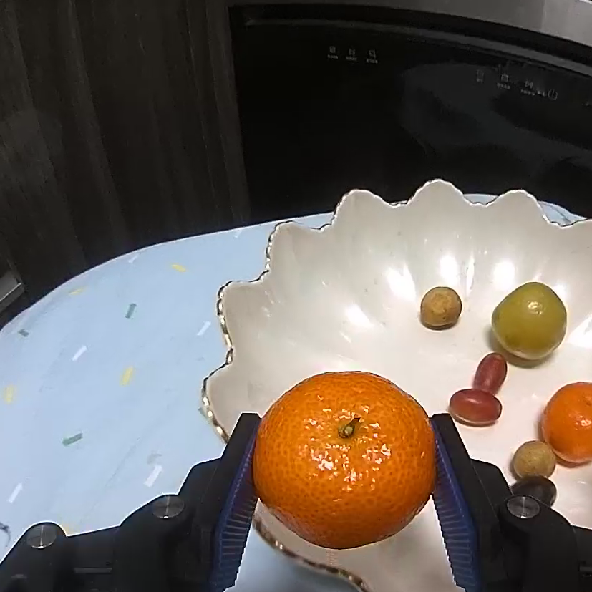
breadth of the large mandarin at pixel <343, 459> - 42 mm
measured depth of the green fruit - 241 mm
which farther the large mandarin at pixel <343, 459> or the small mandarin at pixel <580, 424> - the small mandarin
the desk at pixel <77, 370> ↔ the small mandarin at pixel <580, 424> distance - 313 mm
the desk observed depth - 263 mm
